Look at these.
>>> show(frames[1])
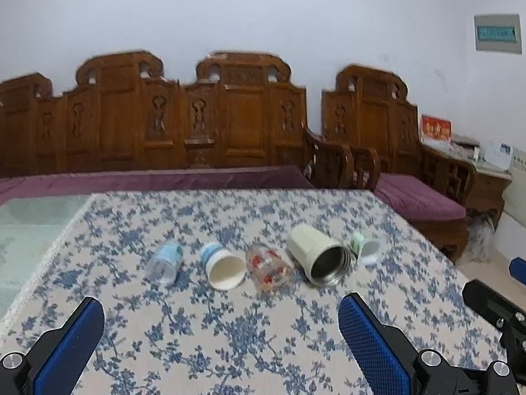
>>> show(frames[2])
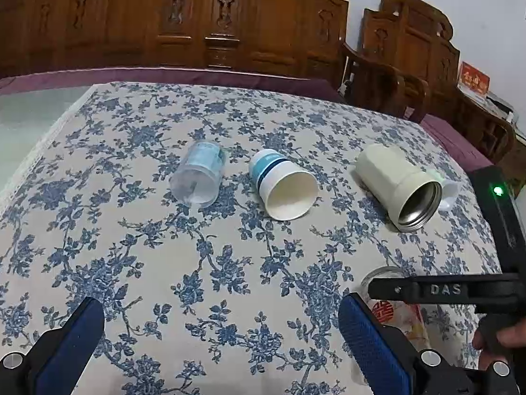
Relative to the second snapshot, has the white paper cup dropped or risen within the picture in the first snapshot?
dropped
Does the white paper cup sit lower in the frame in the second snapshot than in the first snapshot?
no
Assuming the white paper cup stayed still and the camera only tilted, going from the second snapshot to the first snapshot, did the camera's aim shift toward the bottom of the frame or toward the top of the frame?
toward the top of the frame
